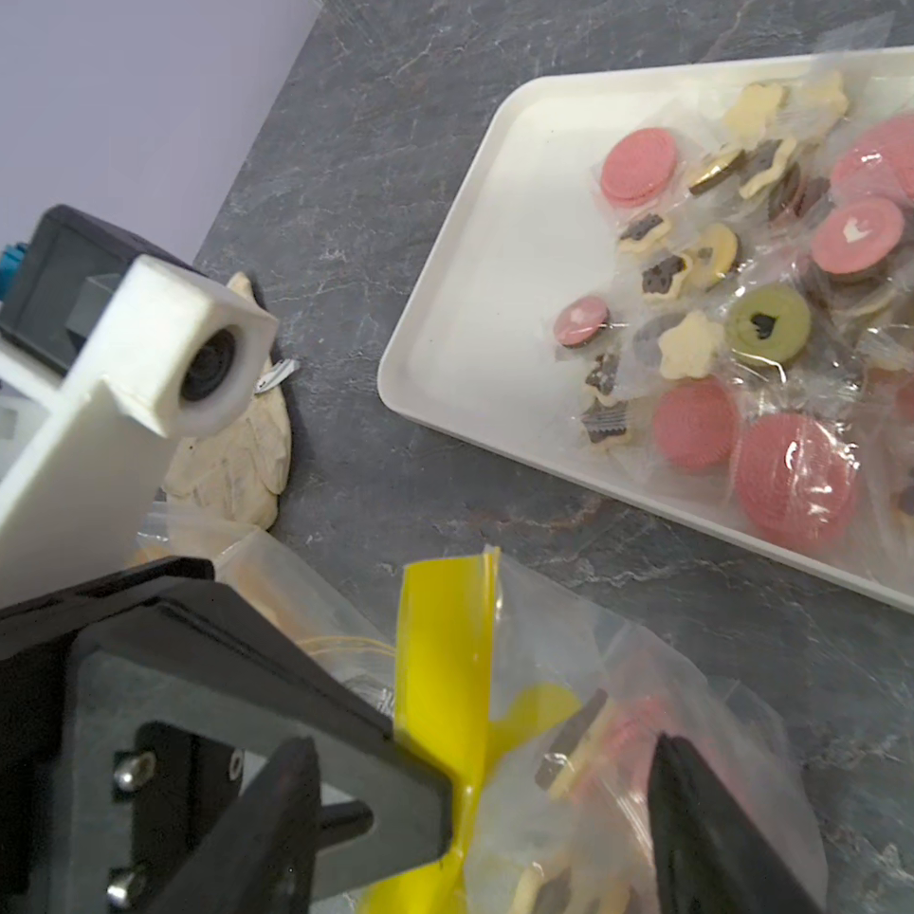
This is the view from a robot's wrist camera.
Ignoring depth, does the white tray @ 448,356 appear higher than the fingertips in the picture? Yes.
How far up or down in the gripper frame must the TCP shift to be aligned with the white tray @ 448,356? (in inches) It's 2.3 inches down.
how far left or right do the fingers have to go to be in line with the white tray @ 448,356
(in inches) 0.8 inches to the left, roughly.
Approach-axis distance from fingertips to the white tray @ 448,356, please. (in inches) It's 12.1 inches.
